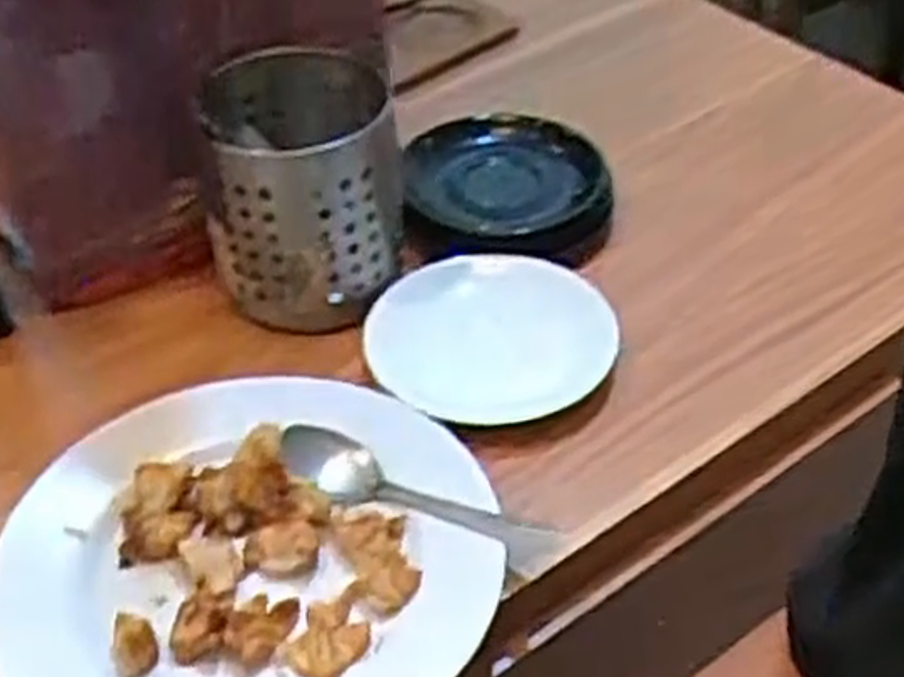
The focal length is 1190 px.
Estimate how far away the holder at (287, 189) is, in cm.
73.5
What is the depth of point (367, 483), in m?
0.612
